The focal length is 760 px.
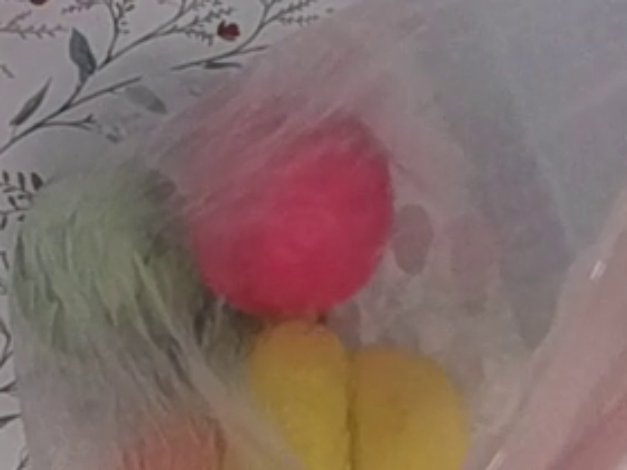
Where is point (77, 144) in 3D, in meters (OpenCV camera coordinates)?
(-0.110, -0.043, 0.344)

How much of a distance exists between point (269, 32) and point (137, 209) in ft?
0.38

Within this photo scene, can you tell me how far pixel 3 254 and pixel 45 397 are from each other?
6.7 cm

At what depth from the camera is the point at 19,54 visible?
0.35 meters

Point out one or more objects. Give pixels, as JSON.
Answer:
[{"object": "bag", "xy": [625, 229]}, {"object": "bananas", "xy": [357, 453]}]

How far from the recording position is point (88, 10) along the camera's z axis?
0.36 meters

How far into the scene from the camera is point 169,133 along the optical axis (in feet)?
1.15

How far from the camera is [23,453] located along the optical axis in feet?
1.02

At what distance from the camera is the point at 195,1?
1.214 ft

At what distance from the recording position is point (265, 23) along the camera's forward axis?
37.6cm

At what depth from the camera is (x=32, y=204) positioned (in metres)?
0.33

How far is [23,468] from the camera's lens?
311 mm

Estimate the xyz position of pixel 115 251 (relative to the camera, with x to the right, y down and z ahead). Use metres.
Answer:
(-0.085, 0.007, 0.320)
